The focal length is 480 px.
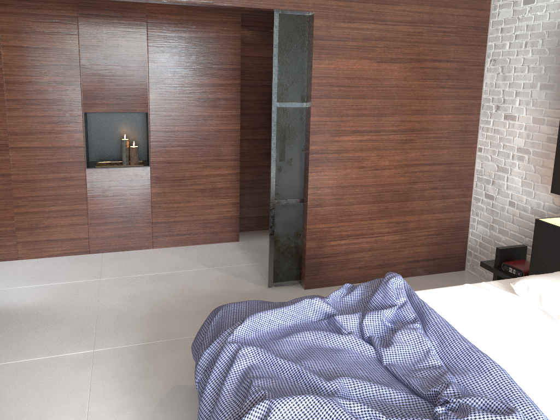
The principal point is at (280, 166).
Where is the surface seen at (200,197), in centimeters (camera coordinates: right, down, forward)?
(-77, 29, 466)

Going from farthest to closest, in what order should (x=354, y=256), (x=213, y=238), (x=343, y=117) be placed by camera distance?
(x=213, y=238) > (x=354, y=256) > (x=343, y=117)

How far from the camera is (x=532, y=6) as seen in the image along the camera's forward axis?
3.47m

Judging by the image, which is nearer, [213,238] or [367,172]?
[367,172]

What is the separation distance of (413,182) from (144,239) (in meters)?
2.52

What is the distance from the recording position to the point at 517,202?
12.0 ft

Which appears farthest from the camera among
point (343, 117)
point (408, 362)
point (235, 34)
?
point (235, 34)

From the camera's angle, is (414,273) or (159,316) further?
(414,273)

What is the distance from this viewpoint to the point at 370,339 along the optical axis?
210 cm

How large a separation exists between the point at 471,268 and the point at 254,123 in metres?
2.47

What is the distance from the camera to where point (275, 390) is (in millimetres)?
1697

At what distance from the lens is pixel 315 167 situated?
11.9ft

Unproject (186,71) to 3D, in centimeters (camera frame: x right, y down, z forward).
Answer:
(-86, -87, 441)

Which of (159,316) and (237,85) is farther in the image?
(237,85)

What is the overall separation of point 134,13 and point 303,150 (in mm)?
1945

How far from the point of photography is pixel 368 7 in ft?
11.6

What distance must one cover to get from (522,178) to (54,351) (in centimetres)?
340

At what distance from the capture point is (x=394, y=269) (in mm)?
4028

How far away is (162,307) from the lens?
3.45m

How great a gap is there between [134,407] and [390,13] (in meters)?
3.05

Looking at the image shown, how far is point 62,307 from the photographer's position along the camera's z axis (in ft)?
11.2

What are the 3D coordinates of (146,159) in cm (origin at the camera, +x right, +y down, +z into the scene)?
(-133, -7, 480)

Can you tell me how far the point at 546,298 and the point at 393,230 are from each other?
153cm
